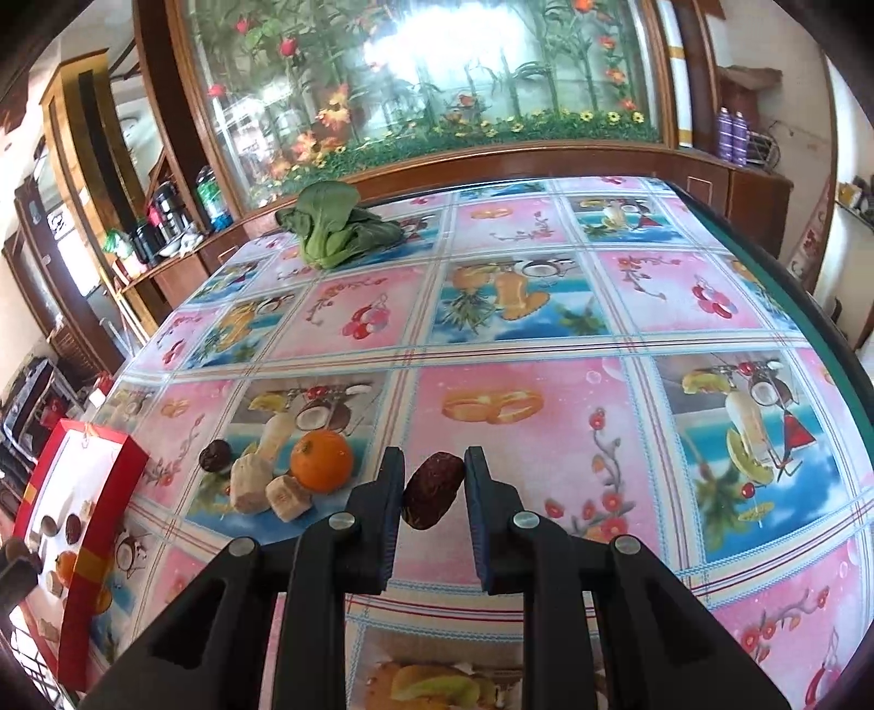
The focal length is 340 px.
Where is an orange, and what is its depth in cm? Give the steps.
Pixel: (323, 459)
Opposite edges: (300, 438), (345, 483)
Apparent size = √((345 − 300)² + (483 − 438)²) = 64 px
Physical size ≈ 3.0 cm
Depth = focal length × physical size ÷ apparent size = 340 × 3.0 ÷ 64 = 15.9 cm
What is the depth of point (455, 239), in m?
0.35
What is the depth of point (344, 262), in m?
0.37
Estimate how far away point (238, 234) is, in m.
1.20
